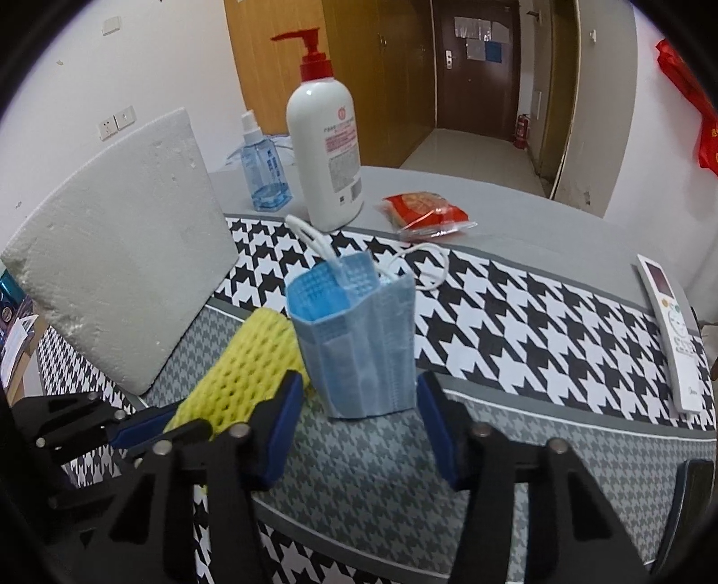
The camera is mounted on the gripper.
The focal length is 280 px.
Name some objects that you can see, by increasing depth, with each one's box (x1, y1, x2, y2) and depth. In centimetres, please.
blue face mask: [285, 216, 417, 418], 8.6 cm
white pump bottle: [272, 28, 363, 232], 18.3 cm
red snack package: [383, 192, 476, 239], 23.0 cm
clear blue spray bottle: [241, 110, 292, 212], 28.1 cm
red fire extinguisher: [513, 115, 530, 150], 230.7 cm

